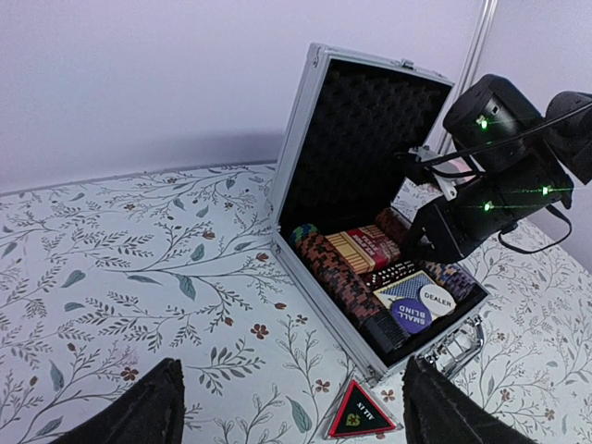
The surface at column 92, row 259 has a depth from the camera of 0.308 m.
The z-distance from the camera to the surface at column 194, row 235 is 0.379 m.
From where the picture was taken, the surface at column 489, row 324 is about 0.336 m away.
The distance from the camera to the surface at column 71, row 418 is 0.170 m.
